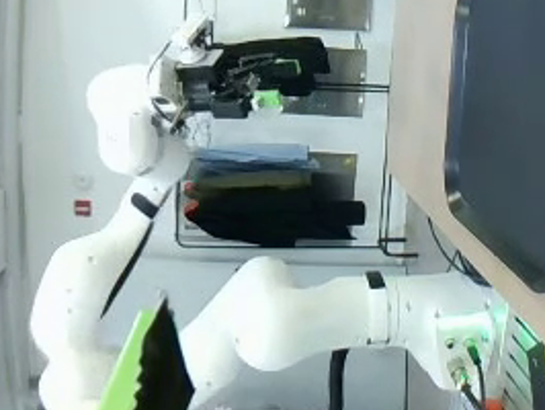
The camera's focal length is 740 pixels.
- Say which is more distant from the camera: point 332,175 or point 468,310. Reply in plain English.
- The more distant is point 332,175.
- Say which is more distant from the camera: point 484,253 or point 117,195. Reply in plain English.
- The more distant is point 117,195.
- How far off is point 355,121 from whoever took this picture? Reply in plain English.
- About 14.5 feet from the camera.
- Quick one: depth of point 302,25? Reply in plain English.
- 14.1 feet from the camera.
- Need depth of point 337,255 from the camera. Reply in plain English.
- Somewhere near 14.8 feet.
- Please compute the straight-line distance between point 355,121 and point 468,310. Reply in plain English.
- Somewhere around 11.3 feet.
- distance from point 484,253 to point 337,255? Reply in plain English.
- Best guess: 12.6 feet.
